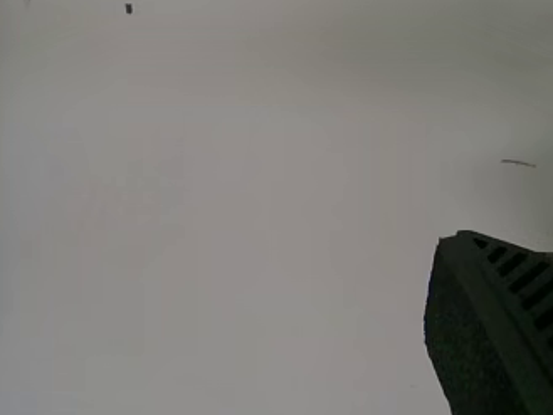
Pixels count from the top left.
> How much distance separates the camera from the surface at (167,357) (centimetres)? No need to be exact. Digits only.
35
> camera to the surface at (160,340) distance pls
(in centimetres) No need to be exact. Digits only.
36
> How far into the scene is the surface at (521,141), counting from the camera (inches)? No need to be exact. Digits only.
17
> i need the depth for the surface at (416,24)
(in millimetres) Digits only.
421
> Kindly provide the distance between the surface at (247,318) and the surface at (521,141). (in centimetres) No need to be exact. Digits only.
21
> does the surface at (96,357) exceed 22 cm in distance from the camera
yes
